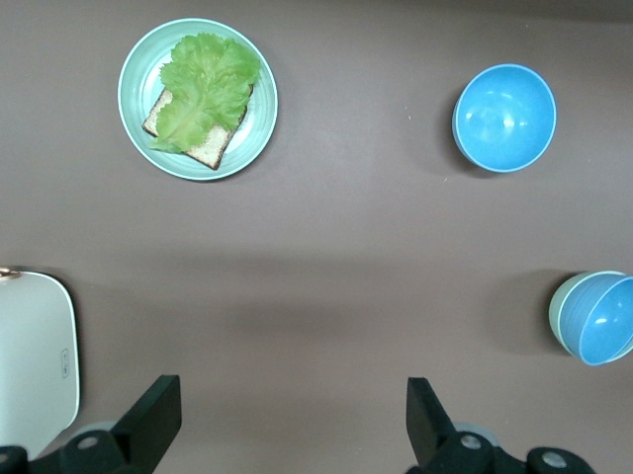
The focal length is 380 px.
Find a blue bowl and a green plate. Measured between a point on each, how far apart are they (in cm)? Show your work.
Blue bowl: pixel (504, 116), depth ≈ 52.1 cm
Green plate: pixel (139, 79), depth ≈ 48.3 cm
Difference in the image plane ≈ 48.3 cm
Depth difference = 52.1 - 48.3 = 3.8 cm
Total distance = √(difference in the image plane² + depth difference²) = √(48.3² + 3.8²) = 48.4 cm
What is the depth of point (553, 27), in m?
0.51
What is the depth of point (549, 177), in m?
0.54
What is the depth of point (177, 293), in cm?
53.3
